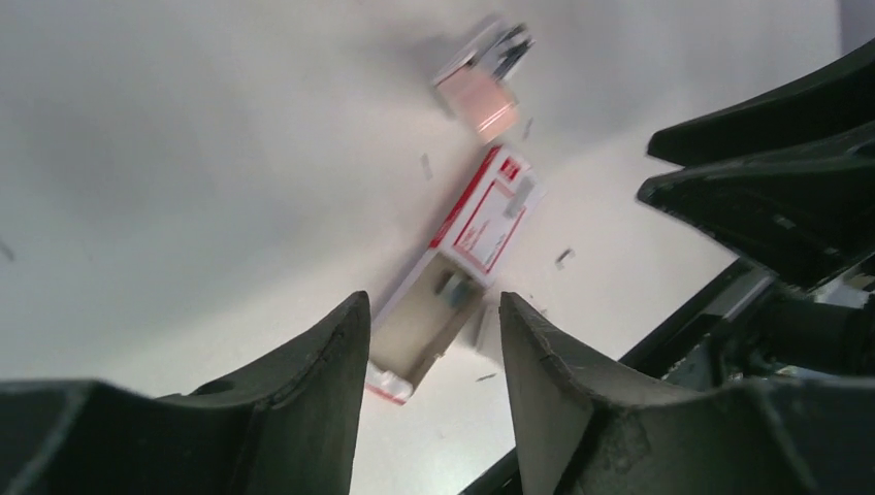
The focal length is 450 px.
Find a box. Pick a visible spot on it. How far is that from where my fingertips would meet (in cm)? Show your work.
Where the fingertips would meet: pixel (434, 303), depth ≈ 14.9 cm
Box: pixel (426, 311), depth ≈ 22.9 cm
Forward = object depth - fingertip depth = 22.9 - 14.9 = 8.0 cm
Right of the fingertips ≈ -0.5 cm
Down from the fingertips ≈ 1.4 cm
Total distance = √(forward² + right² + down²) = √(8.0² + (-0.5)² + 1.4²) = 8.1 cm
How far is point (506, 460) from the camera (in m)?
0.267
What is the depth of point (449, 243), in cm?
21.7
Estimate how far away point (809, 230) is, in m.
0.178
